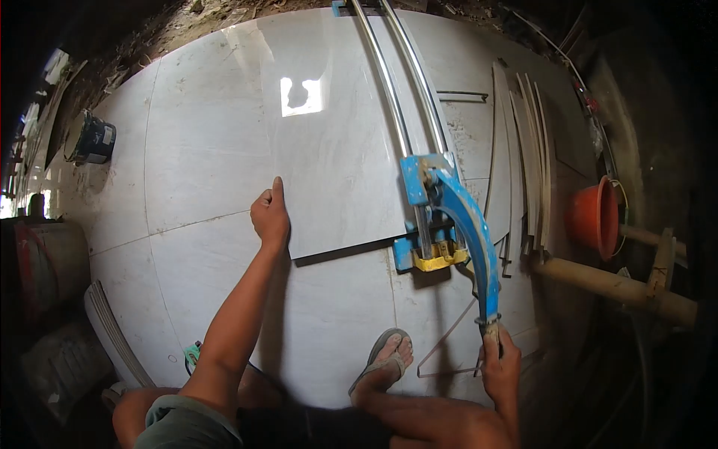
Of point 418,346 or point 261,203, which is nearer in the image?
point 261,203

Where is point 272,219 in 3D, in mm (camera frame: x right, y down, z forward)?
(-149, -41, 403)

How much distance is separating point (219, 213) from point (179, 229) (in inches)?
5.04

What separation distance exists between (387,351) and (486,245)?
34.5cm

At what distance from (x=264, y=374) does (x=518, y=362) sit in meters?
0.56

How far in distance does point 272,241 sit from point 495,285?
1.240 feet

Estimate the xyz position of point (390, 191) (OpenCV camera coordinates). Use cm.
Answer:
(7.3, -10.1, 45.3)

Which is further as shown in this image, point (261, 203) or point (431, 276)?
point (431, 276)

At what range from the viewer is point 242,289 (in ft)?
1.13

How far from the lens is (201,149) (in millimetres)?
424

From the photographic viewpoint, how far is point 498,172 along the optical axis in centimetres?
50.2

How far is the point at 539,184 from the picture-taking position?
0.48 m

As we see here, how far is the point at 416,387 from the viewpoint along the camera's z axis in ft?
1.81

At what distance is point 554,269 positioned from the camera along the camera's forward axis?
0.47 metres

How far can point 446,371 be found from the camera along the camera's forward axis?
562mm

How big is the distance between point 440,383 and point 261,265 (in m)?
0.60

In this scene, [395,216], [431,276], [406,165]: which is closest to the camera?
[406,165]

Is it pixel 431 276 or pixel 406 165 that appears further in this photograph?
pixel 431 276

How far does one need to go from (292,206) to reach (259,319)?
0.22 m

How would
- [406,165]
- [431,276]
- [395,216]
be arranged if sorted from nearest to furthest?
1. [406,165]
2. [395,216]
3. [431,276]

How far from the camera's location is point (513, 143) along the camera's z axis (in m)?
0.49

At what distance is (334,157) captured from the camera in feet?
1.42

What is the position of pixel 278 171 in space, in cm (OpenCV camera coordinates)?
(-14.9, -13.9, 42.3)
